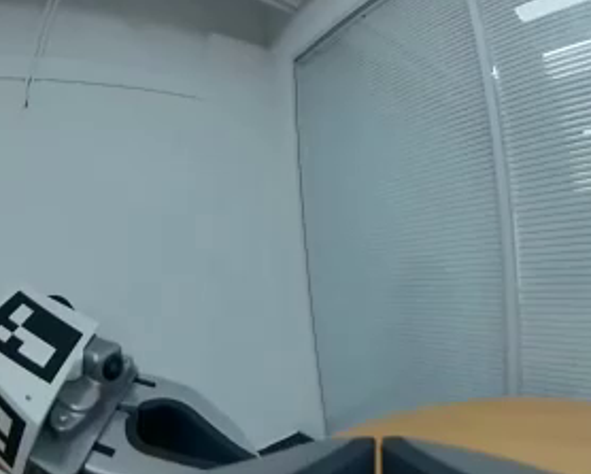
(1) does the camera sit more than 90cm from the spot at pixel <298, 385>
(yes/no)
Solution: Yes
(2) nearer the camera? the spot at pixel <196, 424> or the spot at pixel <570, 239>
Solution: The spot at pixel <196, 424>
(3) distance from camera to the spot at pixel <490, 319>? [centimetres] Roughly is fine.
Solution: Roughly 88cm
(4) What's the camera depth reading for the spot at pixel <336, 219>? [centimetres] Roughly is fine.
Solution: Roughly 149cm
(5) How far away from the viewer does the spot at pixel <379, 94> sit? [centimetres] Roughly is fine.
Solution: Roughly 126cm
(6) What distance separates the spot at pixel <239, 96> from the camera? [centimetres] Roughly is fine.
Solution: Roughly 183cm
